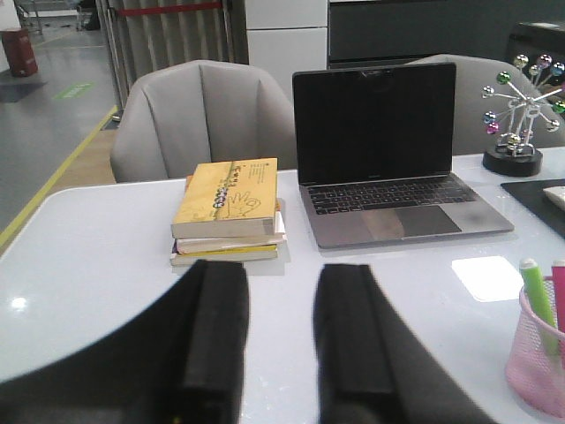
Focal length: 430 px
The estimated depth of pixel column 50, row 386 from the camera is 63 mm.
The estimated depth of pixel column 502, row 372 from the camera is 444 mm.
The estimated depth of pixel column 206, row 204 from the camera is 648 mm.
